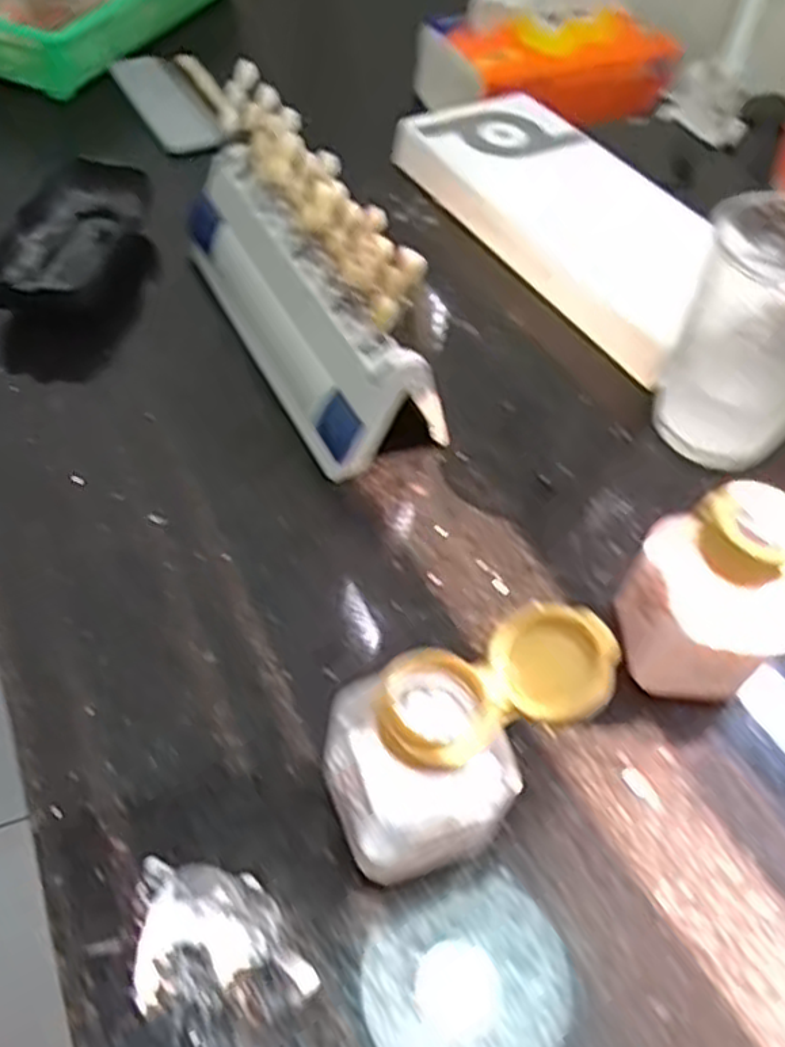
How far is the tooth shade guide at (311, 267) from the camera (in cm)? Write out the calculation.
Endpoints: (202, 69), (433, 444)
Physical size ~ 18.9 cm
Apparent size = sqrt((433 - 202)**2 + (444 - 69)**2) = 440 px
Focal length ~ 900 px
Distance from the camera = focal length * physical size / apparent size = 900 * 18.9 / 440 = 38.7 cm
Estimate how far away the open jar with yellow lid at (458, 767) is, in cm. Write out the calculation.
Endpoints: (322, 773), (621, 653)
Physical size ~ 8.9 cm
Apparent size = sqrt((621 - 322)**2 + (773 - 653)**2) = 322 px
Distance from the camera = focal length * physical size / apparent size = 900 * 8.9 / 322 = 24.9 cm
